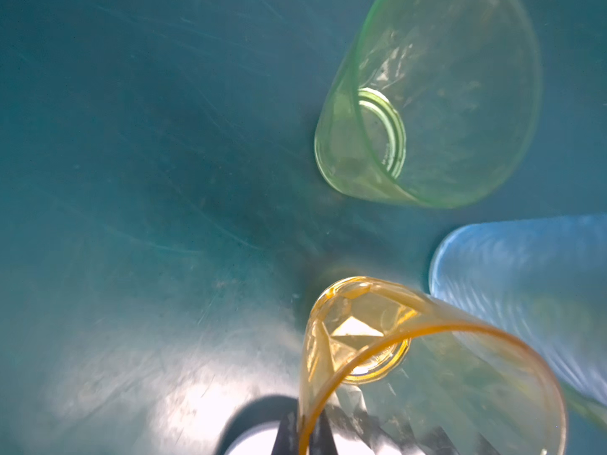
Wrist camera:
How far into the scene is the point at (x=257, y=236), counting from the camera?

It's 16.4 centimeters away.

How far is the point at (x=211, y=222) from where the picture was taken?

Roughly 15.8 centimeters from the viewpoint.

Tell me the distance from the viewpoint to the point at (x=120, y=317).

Its depth is about 14.7 centimeters.

